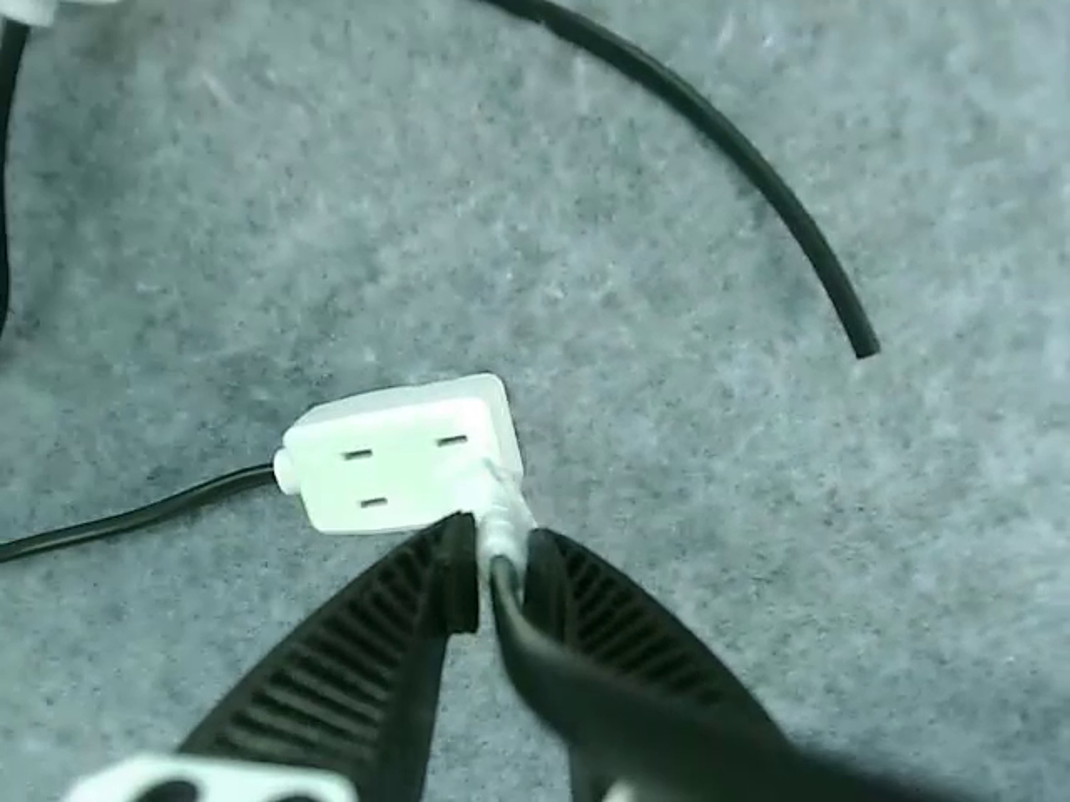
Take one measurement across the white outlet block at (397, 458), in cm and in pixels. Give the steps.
Real size ~ 5.6 cm
Edges: (280, 486), (514, 432)
Size in the image = sqrt((514 - 280)**2 + (486 - 432)**2) = 240 px
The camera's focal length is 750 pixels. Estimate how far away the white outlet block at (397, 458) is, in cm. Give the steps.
Depth = focal length * real size / size in the image = 750 * 5.6 / 240 = 17.5 cm
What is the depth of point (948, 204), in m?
0.147
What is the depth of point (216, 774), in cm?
7.2
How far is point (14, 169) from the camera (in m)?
0.166
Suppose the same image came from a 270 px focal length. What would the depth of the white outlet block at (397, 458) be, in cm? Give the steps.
Depth = focal length * real size / size in the image = 270 * 5.6 / 240 = 6.3 cm
